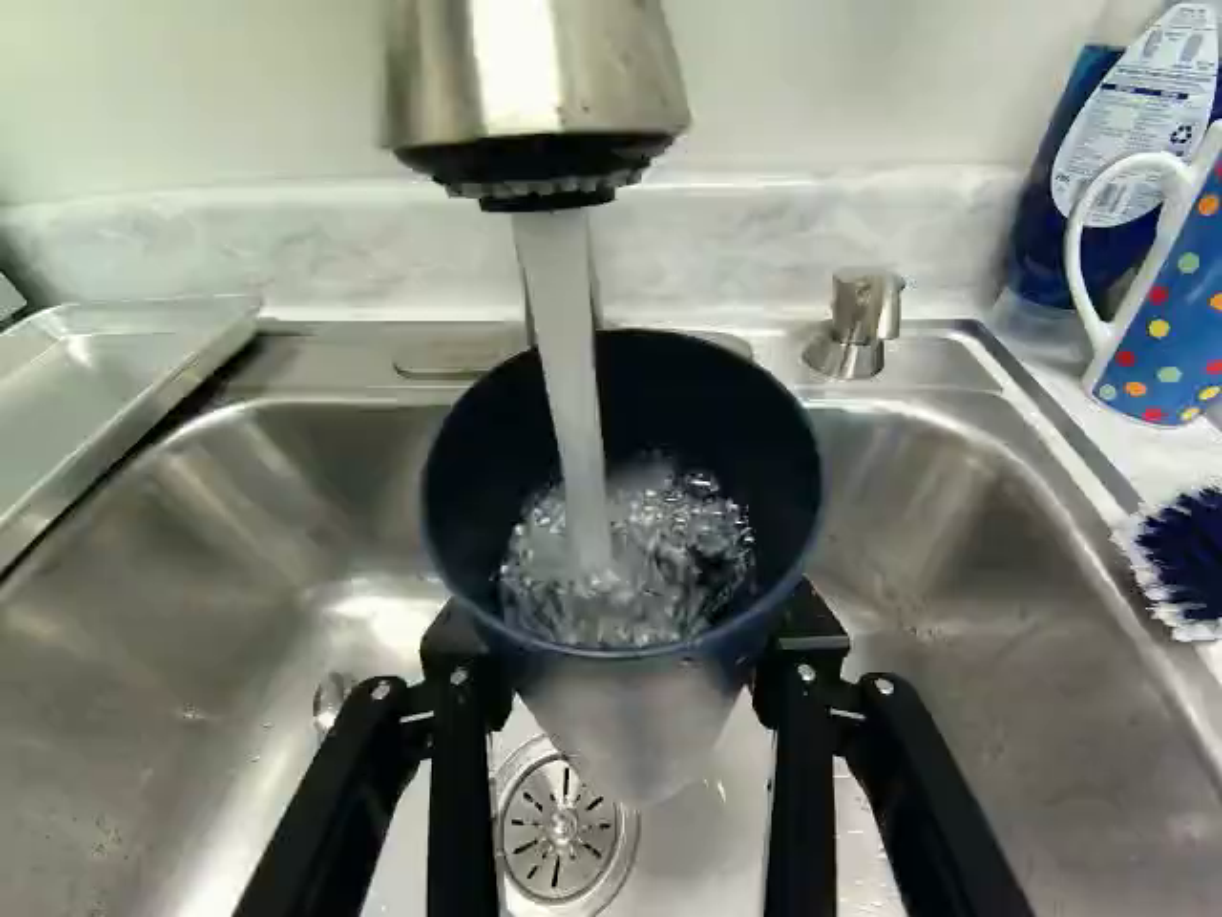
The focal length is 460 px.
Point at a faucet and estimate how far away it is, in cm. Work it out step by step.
Position in the image: (846, 352)
Endpoints: (833, 313), (894, 337)
Apparent size = √((894 − 833)² + (337 − 313)²) = 66 px
Physical size ≈ 4.0 cm
Distance from the camera = focal length × physical size / apparent size = 460 × 4.0 / 66 = 27.9 cm
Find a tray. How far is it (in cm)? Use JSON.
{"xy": [111, 358], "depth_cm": 36.3}
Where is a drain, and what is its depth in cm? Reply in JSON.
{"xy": [566, 841], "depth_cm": 31.8}
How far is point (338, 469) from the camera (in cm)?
35.3
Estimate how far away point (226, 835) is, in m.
0.302
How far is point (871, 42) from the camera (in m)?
0.284
